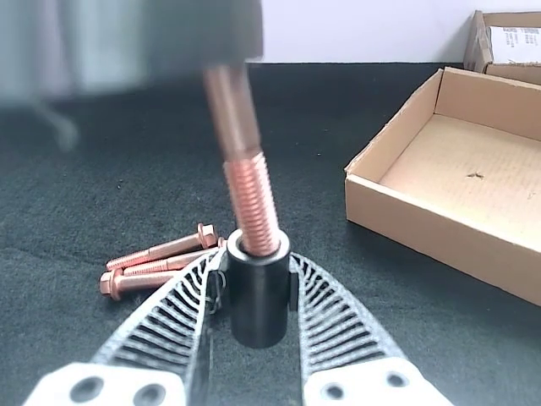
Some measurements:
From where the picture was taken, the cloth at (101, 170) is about 35.1 cm away.
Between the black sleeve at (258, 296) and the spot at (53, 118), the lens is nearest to the black sleeve at (258, 296).
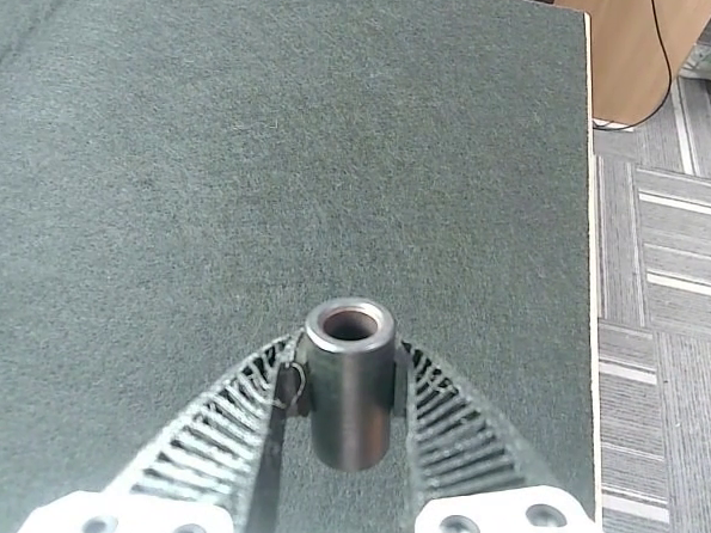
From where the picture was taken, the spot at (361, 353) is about 11.1 cm away.
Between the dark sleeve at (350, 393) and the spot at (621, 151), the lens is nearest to the dark sleeve at (350, 393).
